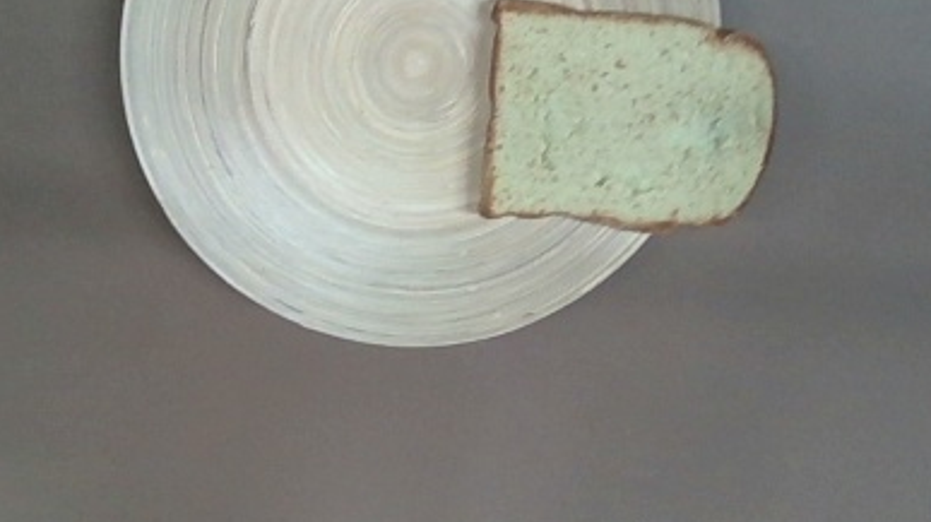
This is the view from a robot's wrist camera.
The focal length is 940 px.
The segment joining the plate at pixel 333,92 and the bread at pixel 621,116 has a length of 15 centimeters.
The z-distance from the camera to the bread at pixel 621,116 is 48 centimeters.
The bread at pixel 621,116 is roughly 14 centimeters across.
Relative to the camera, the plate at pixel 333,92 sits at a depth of 50 centimeters.
